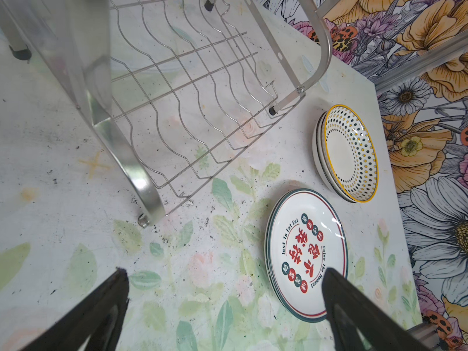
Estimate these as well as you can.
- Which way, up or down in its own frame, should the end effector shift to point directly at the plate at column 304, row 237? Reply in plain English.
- To aim directly at the plate at column 304, row 237, the end effector must shift, in its own frame, down.
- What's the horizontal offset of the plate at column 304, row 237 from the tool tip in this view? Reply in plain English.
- The left/right gap between the gripper fingers and the plate at column 304, row 237 measures 14.2 cm right.
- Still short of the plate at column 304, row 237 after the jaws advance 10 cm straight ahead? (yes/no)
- Yes
